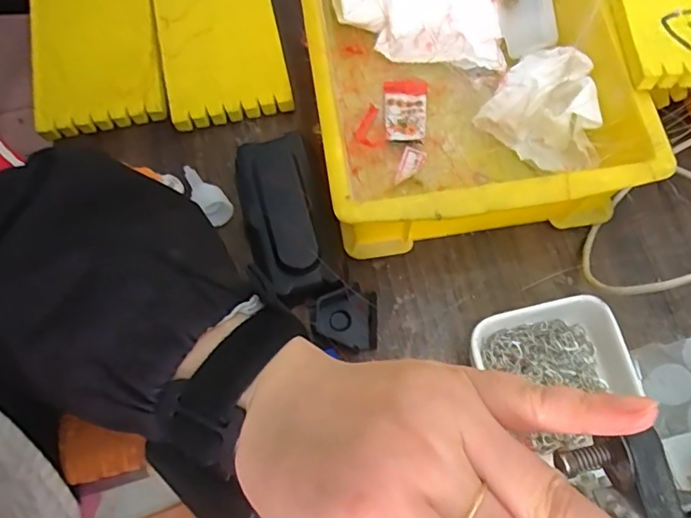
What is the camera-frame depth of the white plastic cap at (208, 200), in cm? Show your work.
Edges: (184, 166), (229, 222)
Real size across the line of sight ≈ 4.5 cm
Apparent size = √((229 − 184)² + (222 − 166)²) = 72 px
Focal length ≈ 530 px
Distance = focal length × real size / apparent size = 530 × 4.5 / 72 = 33.1 cm
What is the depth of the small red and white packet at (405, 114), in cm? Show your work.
Edges: (405, 79), (405, 142)
Real size across the line of sight ≈ 4.2 cm
Apparent size = 142 − 79 = 63 px
Distance = focal length × real size / apparent size = 530 × 4.2 / 63 = 35.3 cm
